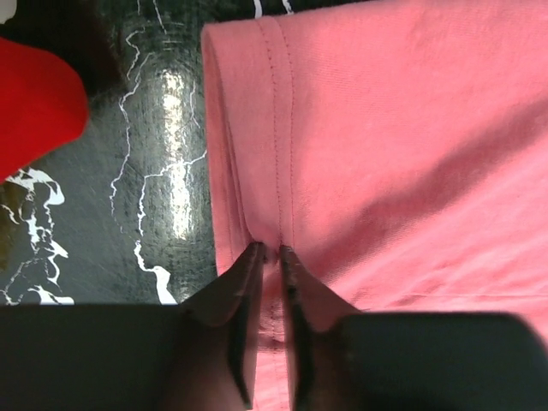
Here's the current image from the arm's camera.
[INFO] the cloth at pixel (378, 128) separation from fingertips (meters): 0.07
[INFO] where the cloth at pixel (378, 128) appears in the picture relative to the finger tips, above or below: above
